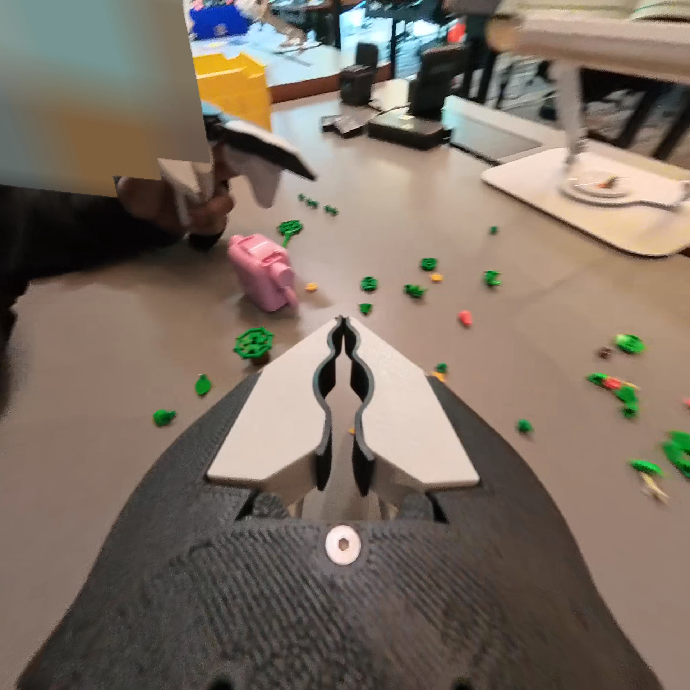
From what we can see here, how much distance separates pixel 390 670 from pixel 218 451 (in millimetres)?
51

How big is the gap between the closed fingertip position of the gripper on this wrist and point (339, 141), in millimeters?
494

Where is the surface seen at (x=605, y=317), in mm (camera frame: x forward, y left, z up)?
(228, -205, 21)

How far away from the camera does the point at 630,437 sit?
0.562 ft

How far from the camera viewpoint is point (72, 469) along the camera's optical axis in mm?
182

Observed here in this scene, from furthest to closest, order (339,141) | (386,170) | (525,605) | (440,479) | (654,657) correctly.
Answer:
1. (339,141)
2. (386,170)
3. (654,657)
4. (440,479)
5. (525,605)

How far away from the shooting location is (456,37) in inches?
102.53

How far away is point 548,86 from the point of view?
9.368 feet

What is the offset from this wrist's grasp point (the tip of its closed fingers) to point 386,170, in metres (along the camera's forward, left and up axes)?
(0.269, -0.060, 0.240)

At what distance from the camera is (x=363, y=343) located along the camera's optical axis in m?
0.112

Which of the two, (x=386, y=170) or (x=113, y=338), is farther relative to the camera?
(x=386, y=170)

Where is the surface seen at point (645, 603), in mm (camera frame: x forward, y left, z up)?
(128, -133, -114)

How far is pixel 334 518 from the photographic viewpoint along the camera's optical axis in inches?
6.16

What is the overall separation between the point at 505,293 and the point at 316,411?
0.774ft

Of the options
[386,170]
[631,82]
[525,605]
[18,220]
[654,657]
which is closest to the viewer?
[525,605]

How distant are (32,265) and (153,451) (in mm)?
277

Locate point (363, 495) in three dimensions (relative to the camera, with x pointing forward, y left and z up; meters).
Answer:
(0.088, -0.006, -0.046)

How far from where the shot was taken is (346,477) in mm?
169

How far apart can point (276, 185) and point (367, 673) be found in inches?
11.97

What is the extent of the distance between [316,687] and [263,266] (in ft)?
0.725

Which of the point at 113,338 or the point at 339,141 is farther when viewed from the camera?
the point at 339,141

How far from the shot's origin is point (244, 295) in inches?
10.73

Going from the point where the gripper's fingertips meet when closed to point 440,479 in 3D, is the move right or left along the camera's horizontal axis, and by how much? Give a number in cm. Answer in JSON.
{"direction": "right", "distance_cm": 2.1}

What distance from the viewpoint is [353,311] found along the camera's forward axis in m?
0.252

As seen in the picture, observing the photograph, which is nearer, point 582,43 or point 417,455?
point 417,455

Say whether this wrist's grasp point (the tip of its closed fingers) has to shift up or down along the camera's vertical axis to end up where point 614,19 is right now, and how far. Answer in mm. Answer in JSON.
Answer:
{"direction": "up", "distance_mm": 236}

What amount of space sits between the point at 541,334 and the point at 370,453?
21.3 centimetres
